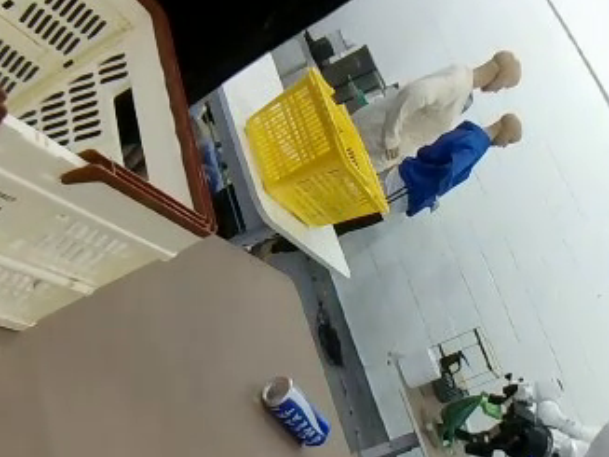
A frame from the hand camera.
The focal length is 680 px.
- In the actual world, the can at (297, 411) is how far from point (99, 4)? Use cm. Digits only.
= 69.3
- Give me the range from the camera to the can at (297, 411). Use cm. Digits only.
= 103.3
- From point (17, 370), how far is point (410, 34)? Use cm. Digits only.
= 427.3
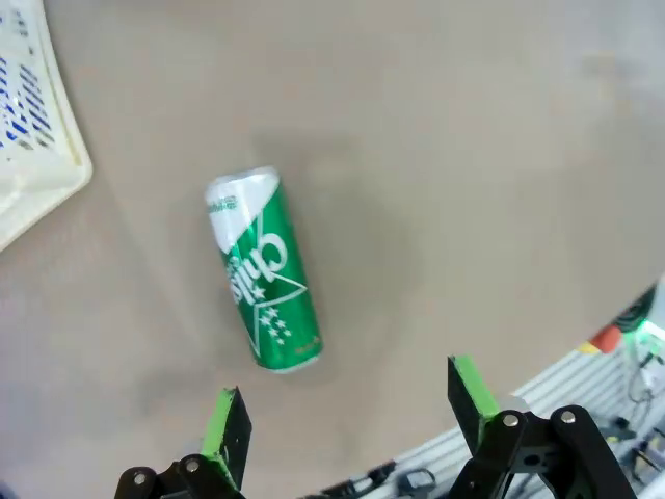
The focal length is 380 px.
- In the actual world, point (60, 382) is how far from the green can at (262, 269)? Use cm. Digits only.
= 22.3
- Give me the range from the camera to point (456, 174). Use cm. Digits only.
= 28.4
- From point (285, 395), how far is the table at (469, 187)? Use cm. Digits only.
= 22.8
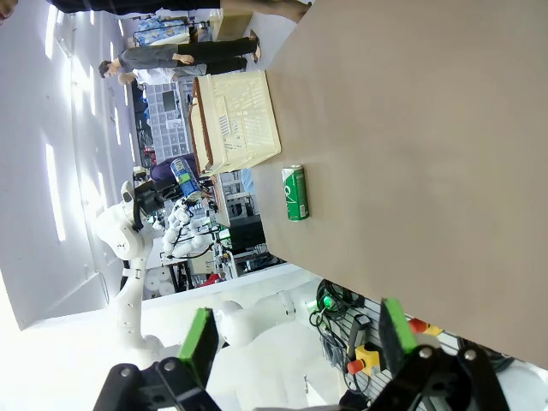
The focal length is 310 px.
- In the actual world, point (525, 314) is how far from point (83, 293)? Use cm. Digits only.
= 361.9
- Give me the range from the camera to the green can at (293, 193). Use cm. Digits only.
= 72.7
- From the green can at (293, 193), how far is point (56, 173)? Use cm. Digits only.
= 332.0
